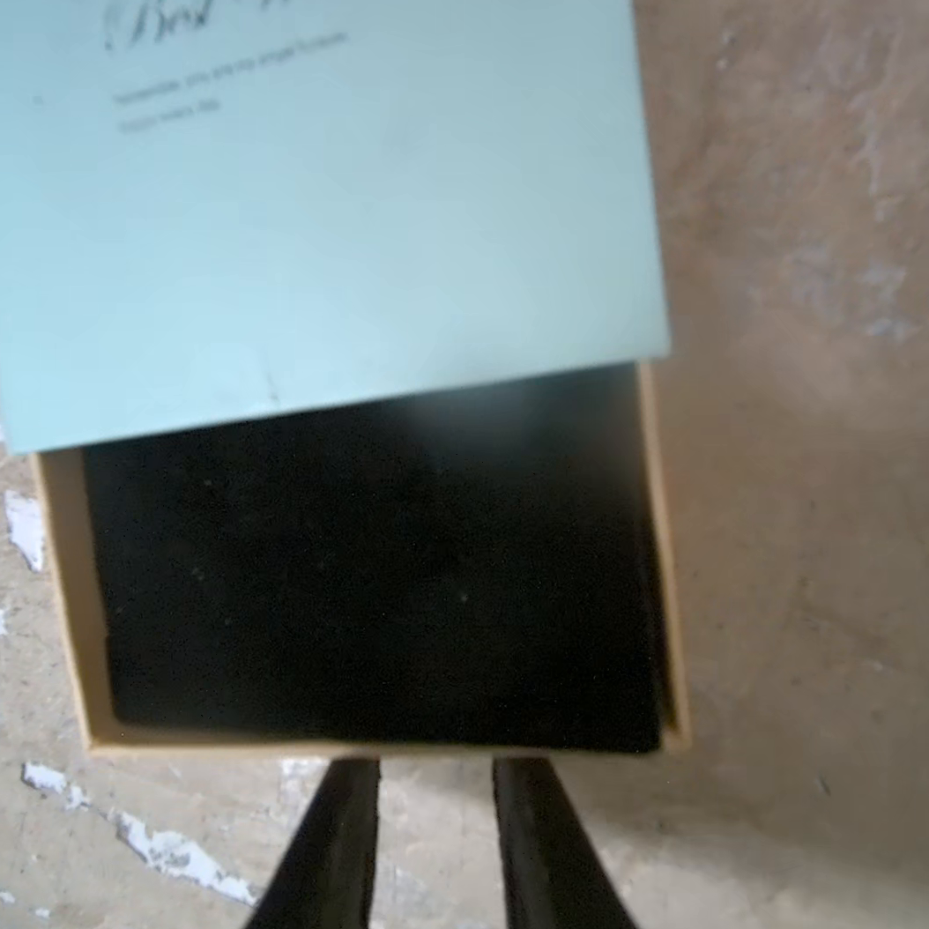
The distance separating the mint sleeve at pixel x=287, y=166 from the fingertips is 0.085 meters.
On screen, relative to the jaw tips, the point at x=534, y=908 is lower.
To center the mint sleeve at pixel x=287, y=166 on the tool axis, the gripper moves 0.019 meters to the left and 0.081 meters up.
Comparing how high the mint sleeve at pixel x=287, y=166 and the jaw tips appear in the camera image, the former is higher.
